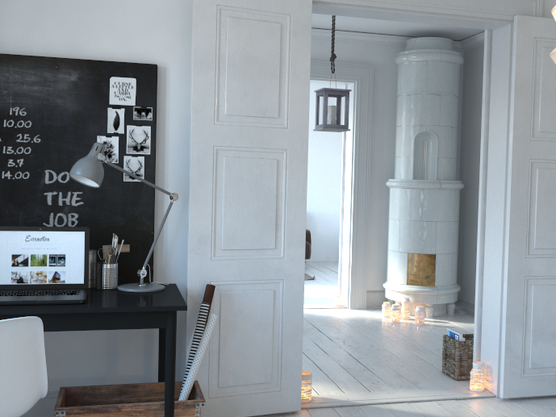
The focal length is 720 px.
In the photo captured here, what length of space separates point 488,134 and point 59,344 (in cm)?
289

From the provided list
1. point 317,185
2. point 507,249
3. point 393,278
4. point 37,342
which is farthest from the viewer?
point 317,185

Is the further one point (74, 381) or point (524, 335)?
point (524, 335)

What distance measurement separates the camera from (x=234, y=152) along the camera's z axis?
384 centimetres

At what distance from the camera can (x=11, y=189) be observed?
3678 mm

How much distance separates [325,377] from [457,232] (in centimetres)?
284

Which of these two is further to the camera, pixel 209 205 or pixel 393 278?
pixel 393 278

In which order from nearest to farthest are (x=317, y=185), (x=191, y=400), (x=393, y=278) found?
(x=191, y=400), (x=393, y=278), (x=317, y=185)

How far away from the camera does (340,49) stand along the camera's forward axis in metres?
7.21

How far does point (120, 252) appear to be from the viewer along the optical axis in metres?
3.81

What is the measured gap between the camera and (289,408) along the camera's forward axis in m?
4.02

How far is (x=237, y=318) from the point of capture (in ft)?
12.7

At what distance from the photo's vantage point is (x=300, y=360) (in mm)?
4029

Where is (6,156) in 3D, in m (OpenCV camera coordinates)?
(-1.35, -0.26, 3.66)

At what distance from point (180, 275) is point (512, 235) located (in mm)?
1987

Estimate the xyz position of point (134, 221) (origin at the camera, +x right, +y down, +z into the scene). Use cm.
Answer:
(-75, 7, 381)

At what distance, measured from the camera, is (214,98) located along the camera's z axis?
377cm

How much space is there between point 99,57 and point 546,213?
109 inches

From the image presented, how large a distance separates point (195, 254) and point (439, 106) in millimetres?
3860

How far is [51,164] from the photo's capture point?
371 centimetres

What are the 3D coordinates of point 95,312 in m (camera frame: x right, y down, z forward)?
(-0.77, 0.44, 3.09)

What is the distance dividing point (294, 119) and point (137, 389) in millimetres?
1631

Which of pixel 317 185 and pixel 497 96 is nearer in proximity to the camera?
pixel 497 96
